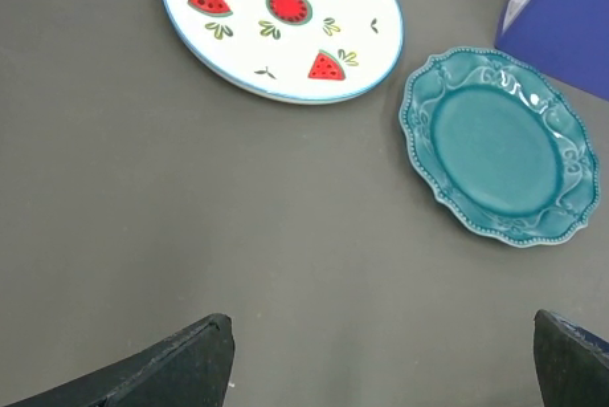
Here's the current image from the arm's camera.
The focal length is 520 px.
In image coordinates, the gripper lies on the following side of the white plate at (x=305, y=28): right.
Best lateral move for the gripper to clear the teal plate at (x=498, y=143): left.
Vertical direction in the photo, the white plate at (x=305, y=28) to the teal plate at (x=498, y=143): down.
